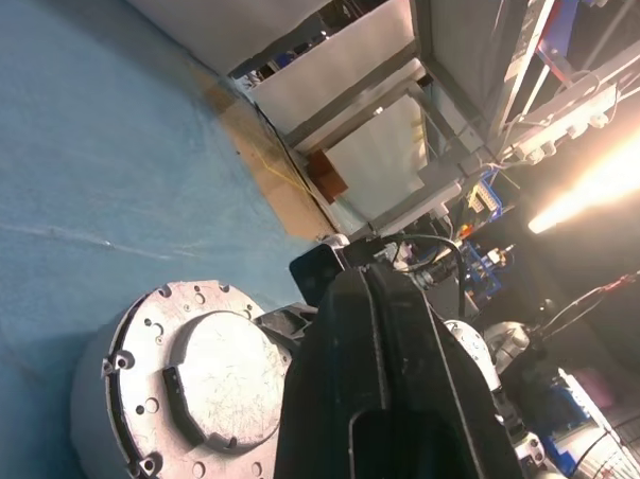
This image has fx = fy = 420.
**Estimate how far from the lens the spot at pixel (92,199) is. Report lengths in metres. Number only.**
0.248

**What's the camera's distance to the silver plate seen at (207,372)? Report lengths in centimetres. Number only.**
16.8

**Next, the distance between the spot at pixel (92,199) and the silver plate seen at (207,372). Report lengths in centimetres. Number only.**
14.4

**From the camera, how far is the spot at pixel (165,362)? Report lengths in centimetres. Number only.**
15.8

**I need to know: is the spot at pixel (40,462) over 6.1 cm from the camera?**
Yes

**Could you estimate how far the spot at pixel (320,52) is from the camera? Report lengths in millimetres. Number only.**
957

